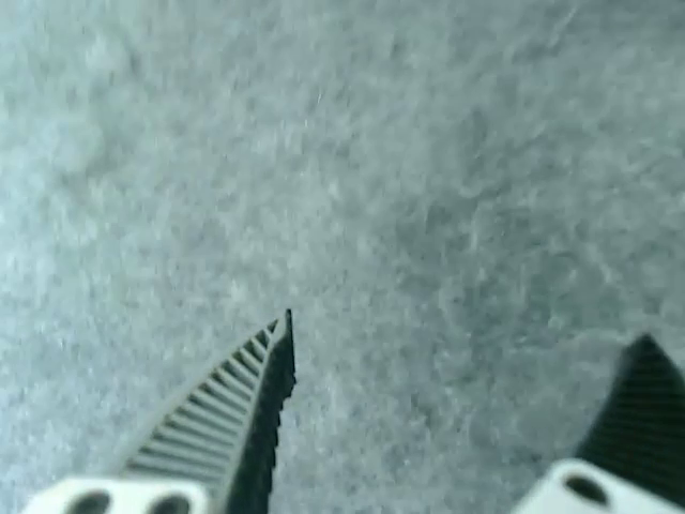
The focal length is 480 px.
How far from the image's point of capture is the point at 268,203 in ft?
0.677

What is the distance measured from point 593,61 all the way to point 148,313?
0.209 meters

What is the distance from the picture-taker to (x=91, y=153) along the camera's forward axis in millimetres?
220

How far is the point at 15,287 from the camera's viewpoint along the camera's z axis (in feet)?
0.712

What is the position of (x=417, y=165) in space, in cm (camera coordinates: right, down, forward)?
(3.1, -3.9, 19.8)

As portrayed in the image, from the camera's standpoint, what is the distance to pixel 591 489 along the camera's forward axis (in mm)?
68

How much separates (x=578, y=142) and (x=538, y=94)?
25 mm

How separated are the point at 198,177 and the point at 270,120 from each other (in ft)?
0.132

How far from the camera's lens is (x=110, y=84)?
22.4cm

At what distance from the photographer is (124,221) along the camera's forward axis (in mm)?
214

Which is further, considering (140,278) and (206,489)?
(140,278)

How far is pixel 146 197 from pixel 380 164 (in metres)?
0.104

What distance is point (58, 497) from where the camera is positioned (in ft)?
0.231

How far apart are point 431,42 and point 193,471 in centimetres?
18.7

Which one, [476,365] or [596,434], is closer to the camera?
[596,434]

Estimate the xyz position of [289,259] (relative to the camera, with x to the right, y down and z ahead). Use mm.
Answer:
(-22, -1, 202)

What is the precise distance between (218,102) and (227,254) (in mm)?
69

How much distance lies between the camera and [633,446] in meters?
0.082

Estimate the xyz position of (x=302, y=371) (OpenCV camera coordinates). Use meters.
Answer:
(-0.016, 0.045, 0.196)

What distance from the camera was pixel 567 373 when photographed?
0.593 feet

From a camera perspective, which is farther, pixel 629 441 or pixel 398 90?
pixel 398 90
